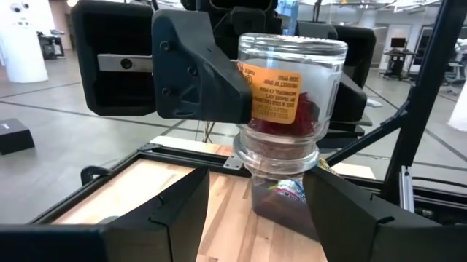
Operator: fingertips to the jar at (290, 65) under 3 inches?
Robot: yep
